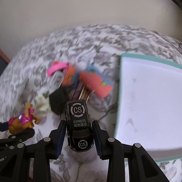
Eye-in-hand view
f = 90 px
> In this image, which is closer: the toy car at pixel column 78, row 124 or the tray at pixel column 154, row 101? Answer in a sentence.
I'd say the toy car.
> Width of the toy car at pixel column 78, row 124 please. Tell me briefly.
roughly 2.9 cm
